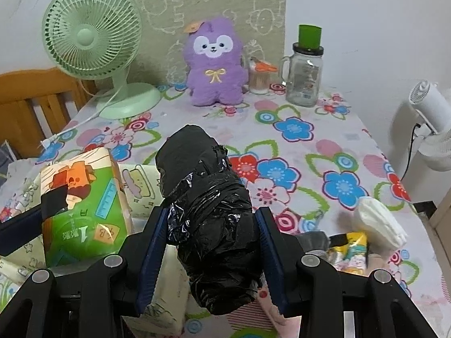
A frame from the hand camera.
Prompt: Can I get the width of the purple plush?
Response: 12.3 centimeters

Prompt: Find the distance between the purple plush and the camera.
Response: 53.9 centimeters

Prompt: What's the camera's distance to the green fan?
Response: 38.1 centimeters

